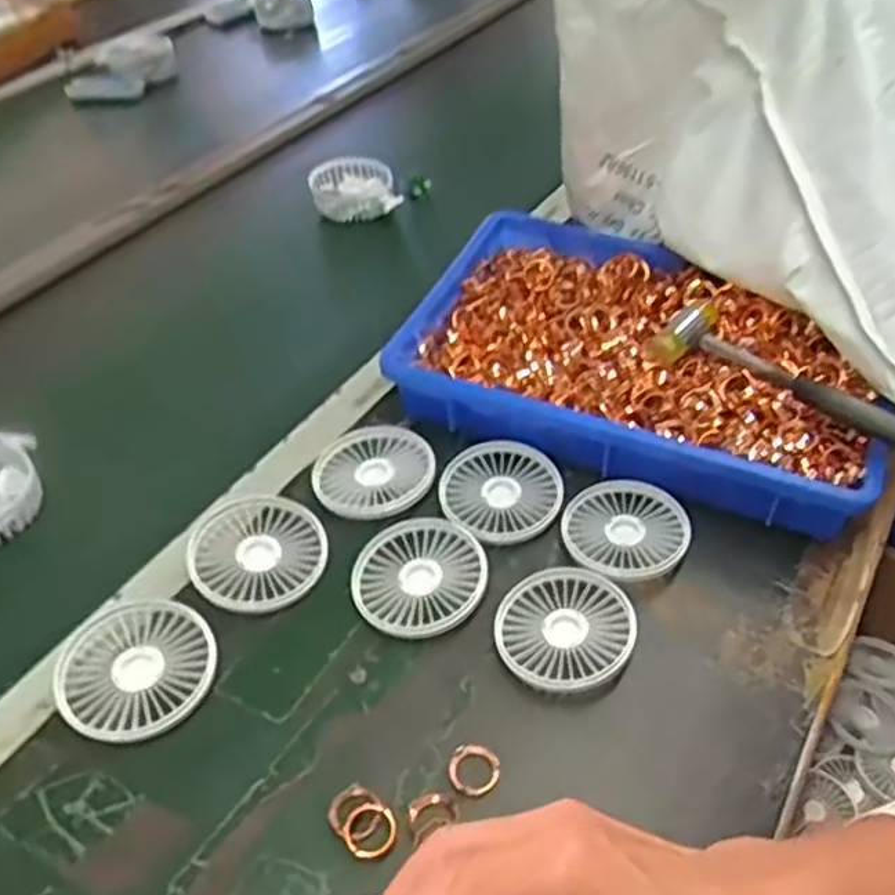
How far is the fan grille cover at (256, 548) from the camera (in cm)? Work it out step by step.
Edges: (185, 555), (329, 555)
Real size ~ 9.7 cm
Apparent size = 329 - 185 = 144 px
Focal length ~ 820 px
Distance = focal length * real size / apparent size = 820 * 9.7 / 144 = 55.2 cm
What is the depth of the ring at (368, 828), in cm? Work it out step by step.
Edges: (368, 801), (368, 861)
Real size ~ 3.2 cm
Apparent size = 861 - 801 = 60 px
Distance = focal length * real size / apparent size = 820 * 3.2 / 60 = 43.7 cm
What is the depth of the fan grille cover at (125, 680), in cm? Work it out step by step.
Edges: (53, 671), (216, 671)
Real size ~ 9.9 cm
Apparent size = 216 - 53 = 163 px
Distance = focal length * real size / apparent size = 820 * 9.9 / 163 = 49.8 cm
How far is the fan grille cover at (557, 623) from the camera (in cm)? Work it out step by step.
Edges: (493, 630), (637, 630)
Real size ~ 9.2 cm
Apparent size = 637 - 493 = 144 px
Distance = focal length * real size / apparent size = 820 * 9.2 / 144 = 52.4 cm
